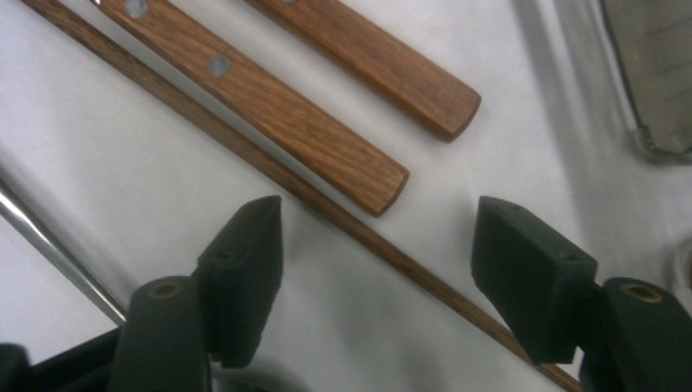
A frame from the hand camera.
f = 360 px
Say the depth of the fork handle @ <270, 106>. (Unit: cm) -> 9.8 cm
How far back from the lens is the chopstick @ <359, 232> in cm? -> 10.9 cm
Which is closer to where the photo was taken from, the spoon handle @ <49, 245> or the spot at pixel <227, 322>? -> the spot at pixel <227, 322>
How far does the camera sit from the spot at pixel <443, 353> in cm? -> 11.2 cm
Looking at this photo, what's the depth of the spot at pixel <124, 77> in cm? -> 10.9 cm
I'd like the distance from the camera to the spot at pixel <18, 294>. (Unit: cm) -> 11.2 cm
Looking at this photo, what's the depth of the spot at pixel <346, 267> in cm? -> 11.1 cm
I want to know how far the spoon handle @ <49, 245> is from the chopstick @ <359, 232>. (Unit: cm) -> 9.8 cm
